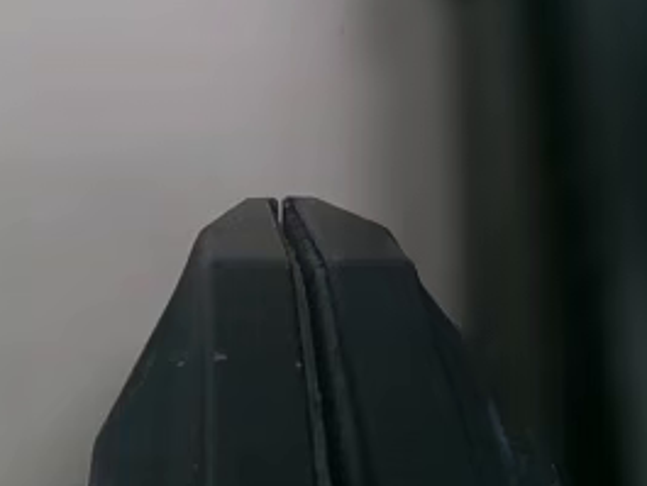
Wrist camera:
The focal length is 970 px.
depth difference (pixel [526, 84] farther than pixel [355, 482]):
4.9 centimeters.
